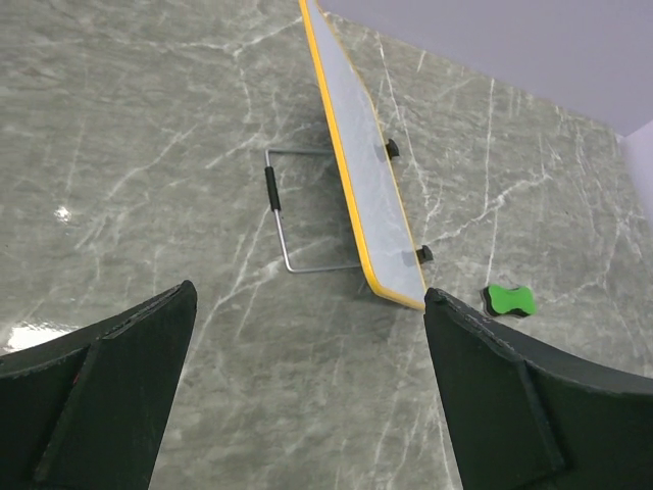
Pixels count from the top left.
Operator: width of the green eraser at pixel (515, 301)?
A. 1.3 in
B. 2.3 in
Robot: A
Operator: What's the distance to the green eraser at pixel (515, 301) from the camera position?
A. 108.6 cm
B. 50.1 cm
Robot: B
